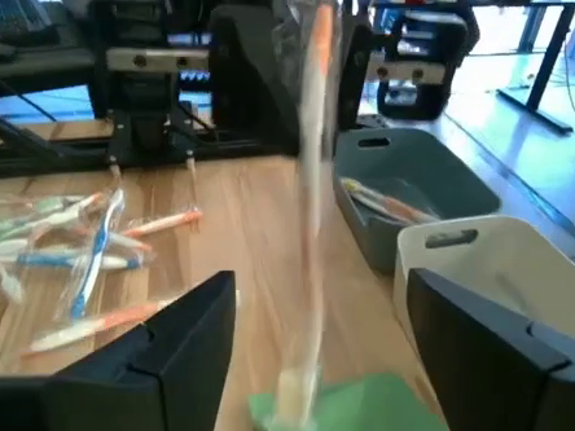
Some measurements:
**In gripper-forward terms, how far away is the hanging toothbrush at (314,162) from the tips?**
0.046m in the pointing direction.

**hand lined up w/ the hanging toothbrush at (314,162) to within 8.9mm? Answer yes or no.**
no

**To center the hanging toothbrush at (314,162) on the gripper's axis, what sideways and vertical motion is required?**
Move 0.002m left and 0.021m up.

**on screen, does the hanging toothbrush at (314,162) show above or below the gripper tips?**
The hanging toothbrush at (314,162) appears above the gripper tips in the image.

